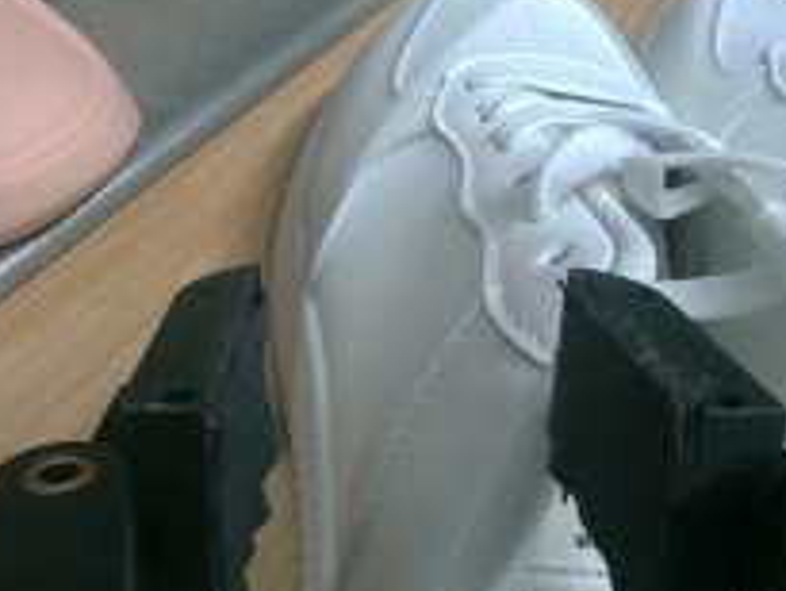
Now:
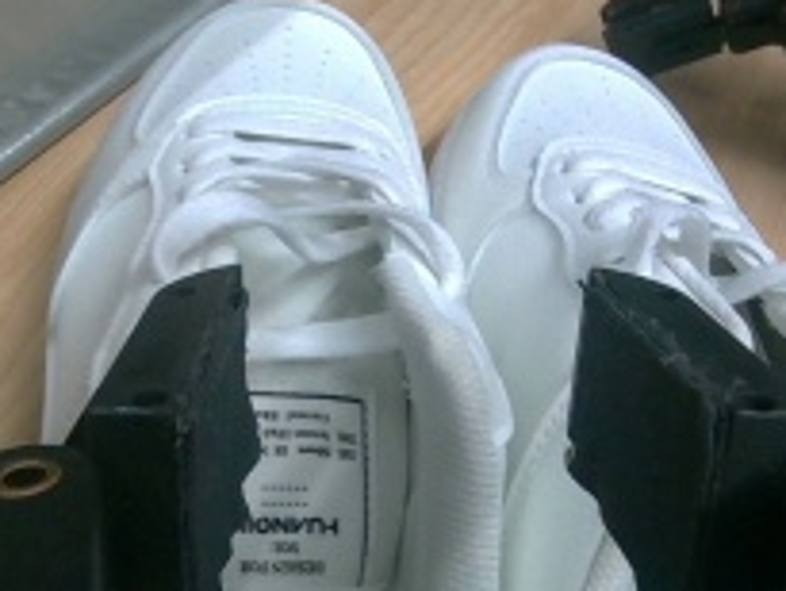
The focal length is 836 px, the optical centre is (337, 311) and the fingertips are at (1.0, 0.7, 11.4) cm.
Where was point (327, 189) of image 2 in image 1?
[644, 146]
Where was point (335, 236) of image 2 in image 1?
[667, 194]
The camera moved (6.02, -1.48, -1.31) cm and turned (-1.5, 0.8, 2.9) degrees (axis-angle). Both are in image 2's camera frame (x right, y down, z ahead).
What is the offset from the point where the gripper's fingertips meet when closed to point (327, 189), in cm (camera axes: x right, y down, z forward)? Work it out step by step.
In image 1: (644, 146)
Lens distortion: small
With the camera's turn undone = (644, 146) rotated by (1.5, -0.8, -2.9) degrees = (623, 109)
Parallax in x = 623 - 327 = 296 px
Pixels from centre = 623 - 337 = 286 px
Depth = (focal length · move right - pixels from centre · move ahead) / parallax = (836 · 6.02 - 286 · (-1.31)) / 296 = (5032.72 - (-374.66)) / 296 = 5407.38 / 296 = 18.3 cm
Right of the camera = (x - centre x) · depth / focal length = (327 - 337) · 18.3 / 836 = -0.2 cm
Down from the camera = (y - centre y) · depth / focal length = (189 - 311) · 18.3 / 836 = -2.7 cm
From the fingertips = (right, down, depth) - fingertips = (-0.2, -2.7, 18.3) - (1.0, 0.7, 11.4) = (-1.2, -3.4, 6.9) cm
Between the fingers? no
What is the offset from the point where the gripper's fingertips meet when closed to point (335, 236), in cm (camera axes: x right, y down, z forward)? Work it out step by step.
In image 1: (667, 194)
Lens distortion: small
With the camera's turn undone = (667, 194) rotated by (1.5, -0.8, -2.9) degrees = (648, 156)
Parallax in x = 648 - 335 = 313 px
Pixels from centre = 648 - 337 = 311 px
Depth = (focal length · move right - pixels from centre · move ahead) / parallax = (836 · 6.02 - 311 · (-1.31)) / 313 = (5032.72 - (-407.41)) / 313 = 5440.13 / 313 = 17.4 cm
Right of the camera = (x - centre x) · depth / focal length = (335 - 337) · 17.4 / 836 = 0.0 cm
Down from the camera = (y - centre y) · depth / focal length = (236 - 311) · 17.4 / 836 = -1.6 cm
From the fingertips = (right, down, depth) - fingertips = (0.0, -1.6, 17.4) - (1.0, 0.7, 11.4) = (-1.0, -2.3, 6.0) cm
Between the fingers? no
